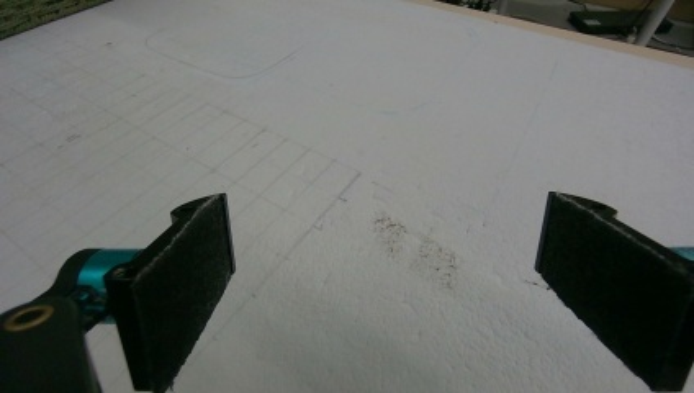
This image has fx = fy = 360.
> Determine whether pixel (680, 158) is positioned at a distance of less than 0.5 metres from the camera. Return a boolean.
True
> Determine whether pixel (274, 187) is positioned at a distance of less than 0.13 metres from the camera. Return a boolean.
False
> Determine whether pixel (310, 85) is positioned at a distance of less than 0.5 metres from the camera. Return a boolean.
True
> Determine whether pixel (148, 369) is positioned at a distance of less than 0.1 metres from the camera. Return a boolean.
True
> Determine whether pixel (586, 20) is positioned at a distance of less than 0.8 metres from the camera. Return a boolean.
False
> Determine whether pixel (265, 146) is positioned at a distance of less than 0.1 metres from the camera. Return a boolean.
False
